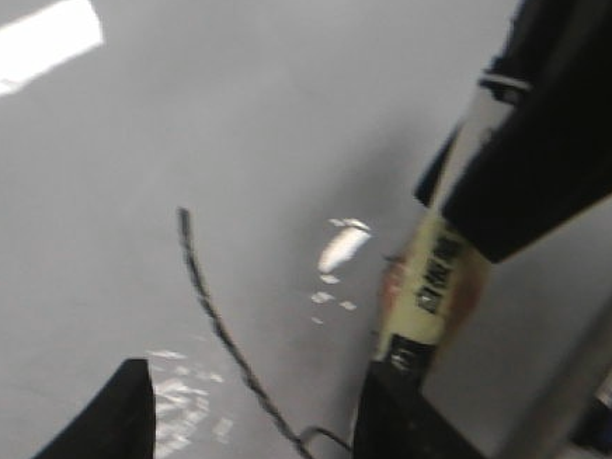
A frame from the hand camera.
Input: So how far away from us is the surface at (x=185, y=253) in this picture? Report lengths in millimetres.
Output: Approx. 237 millimetres.
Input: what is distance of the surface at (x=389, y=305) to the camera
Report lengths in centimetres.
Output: Approx. 20.8 centimetres.
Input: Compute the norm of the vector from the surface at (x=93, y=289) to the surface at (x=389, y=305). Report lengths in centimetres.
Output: Approx. 9.4 centimetres.
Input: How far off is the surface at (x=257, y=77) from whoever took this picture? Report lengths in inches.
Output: Approx. 10.9 inches.
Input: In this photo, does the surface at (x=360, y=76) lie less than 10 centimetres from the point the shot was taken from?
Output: Nope.
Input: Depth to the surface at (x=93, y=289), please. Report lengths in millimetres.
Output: Approx. 219 millimetres.
